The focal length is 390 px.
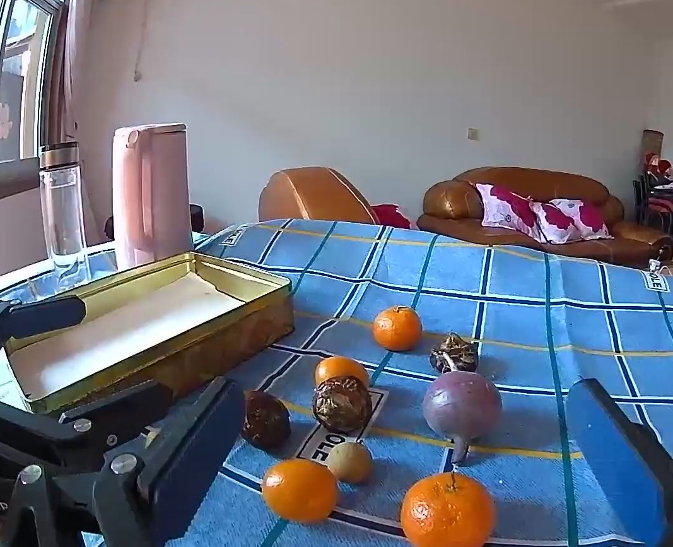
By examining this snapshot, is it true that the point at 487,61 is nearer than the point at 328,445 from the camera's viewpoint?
No

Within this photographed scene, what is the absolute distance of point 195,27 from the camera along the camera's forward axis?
2.113 meters

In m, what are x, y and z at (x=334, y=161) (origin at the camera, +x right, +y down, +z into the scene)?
(-0.027, -0.782, 2.658)

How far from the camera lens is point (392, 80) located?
2.539 metres

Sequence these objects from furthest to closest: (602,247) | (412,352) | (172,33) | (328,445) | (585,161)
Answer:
1. (585,161)
2. (602,247)
3. (172,33)
4. (412,352)
5. (328,445)

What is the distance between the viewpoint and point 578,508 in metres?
0.162

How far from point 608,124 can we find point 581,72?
0.648 m

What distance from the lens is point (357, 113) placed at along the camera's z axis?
2.575m

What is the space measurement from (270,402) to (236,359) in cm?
10.8

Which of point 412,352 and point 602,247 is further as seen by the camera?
point 602,247

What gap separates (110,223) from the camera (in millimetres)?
1925

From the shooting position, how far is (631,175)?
128.80 inches

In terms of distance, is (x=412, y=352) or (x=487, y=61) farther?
(x=487, y=61)

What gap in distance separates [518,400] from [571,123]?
143.97 inches

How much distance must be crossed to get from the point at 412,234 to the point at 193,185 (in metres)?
2.306

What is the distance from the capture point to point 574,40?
8.775 ft

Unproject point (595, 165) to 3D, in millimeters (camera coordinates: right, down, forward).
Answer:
(2527, -1094, 3116)

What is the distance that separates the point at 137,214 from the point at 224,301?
0.175 m

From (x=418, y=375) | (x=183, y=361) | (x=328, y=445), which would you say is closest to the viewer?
(x=328, y=445)

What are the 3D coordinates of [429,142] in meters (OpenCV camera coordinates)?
(0.683, -0.996, 2.752)

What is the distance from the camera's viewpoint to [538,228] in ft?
7.609

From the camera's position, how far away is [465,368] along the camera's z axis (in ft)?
0.993

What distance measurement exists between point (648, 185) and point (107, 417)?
430.3 cm
